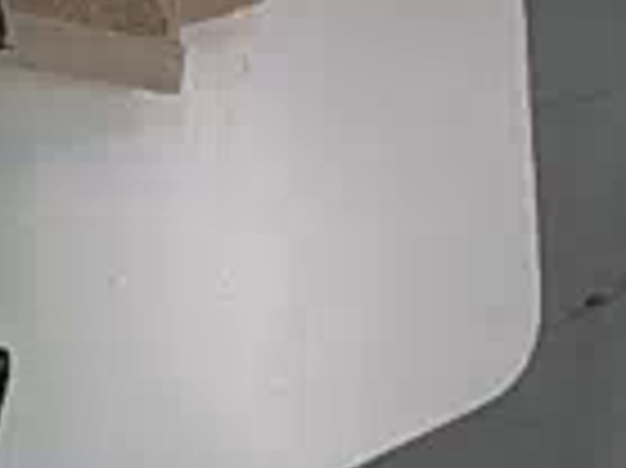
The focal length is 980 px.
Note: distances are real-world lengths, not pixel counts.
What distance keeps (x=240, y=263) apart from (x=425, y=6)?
134 mm

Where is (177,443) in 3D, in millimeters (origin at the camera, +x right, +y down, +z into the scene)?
(-44, 69, 330)

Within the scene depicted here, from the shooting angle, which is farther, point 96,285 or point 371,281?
point 371,281

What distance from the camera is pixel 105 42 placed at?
0.277m

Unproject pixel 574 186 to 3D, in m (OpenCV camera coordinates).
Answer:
(0.505, -0.092, 1.866)

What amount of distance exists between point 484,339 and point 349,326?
0.274 feet

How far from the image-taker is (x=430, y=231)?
0.403m

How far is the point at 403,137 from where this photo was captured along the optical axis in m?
0.389

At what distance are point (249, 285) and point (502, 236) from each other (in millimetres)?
141

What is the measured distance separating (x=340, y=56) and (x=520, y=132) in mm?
113

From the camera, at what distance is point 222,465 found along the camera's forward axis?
0.342m

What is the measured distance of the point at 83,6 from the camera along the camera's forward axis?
28.2cm

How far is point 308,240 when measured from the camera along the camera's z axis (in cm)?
36.1

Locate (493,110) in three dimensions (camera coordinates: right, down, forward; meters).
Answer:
(0.079, -0.055, 0.425)

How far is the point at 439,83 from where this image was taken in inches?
15.77

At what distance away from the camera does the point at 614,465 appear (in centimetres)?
206.4

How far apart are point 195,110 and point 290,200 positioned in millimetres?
51

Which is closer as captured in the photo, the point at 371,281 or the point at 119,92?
the point at 119,92

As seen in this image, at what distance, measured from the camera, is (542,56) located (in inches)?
69.46

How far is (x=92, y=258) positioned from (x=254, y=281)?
0.208 feet

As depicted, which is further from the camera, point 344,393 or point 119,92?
point 344,393
